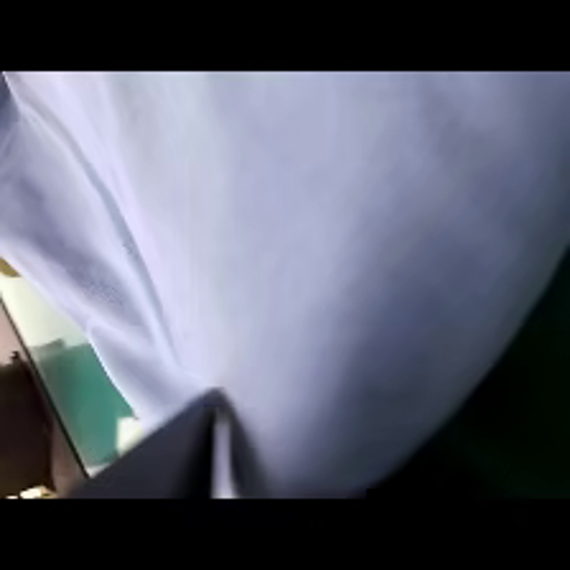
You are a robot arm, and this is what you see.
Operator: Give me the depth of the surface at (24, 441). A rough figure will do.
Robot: 58 centimetres
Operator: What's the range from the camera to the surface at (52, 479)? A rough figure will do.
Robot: 61 centimetres
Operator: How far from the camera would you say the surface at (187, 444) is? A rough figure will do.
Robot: 13 centimetres
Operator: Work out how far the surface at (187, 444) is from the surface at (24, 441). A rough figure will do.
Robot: 51 centimetres
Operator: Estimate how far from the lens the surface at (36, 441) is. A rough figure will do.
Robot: 59 centimetres
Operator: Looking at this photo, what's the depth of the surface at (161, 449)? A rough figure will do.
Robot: 13 centimetres
